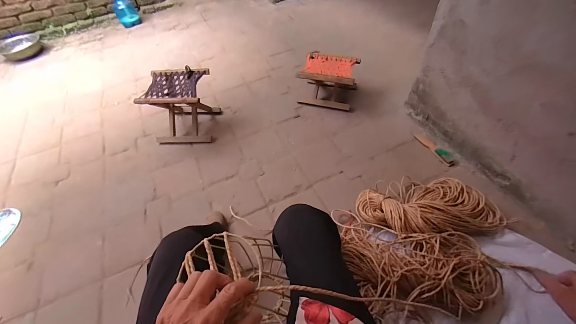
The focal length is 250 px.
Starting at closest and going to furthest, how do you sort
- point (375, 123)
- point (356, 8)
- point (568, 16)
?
point (568, 16), point (375, 123), point (356, 8)

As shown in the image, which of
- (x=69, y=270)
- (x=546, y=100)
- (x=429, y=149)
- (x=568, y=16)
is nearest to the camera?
(x=568, y=16)

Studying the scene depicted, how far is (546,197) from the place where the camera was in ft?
2.967

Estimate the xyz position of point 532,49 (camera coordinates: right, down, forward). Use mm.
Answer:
(733, -337, 763)

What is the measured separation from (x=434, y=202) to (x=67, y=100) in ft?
6.963

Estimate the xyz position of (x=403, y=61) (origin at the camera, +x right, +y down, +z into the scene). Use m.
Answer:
(0.751, -0.653, 1.656)

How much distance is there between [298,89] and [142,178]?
3.067 feet

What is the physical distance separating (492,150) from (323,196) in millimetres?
698

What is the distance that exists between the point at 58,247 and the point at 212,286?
42.33 inches

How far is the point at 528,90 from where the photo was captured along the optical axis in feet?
2.648

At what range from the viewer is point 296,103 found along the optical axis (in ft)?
4.630

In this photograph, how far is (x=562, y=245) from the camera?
92.0cm

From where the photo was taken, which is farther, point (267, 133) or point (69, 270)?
point (267, 133)

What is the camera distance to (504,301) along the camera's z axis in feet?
2.590

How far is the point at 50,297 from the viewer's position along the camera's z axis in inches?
33.57

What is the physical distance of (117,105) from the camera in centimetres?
153.3

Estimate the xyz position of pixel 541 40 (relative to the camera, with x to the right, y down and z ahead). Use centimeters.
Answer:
(73.2, -35.0, 73.7)

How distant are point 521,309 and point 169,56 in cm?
227.3

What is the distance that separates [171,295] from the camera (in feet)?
0.984

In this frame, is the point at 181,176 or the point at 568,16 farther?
the point at 181,176

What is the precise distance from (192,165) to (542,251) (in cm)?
138.4

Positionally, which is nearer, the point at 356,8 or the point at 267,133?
the point at 267,133

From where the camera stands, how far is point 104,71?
1.812m
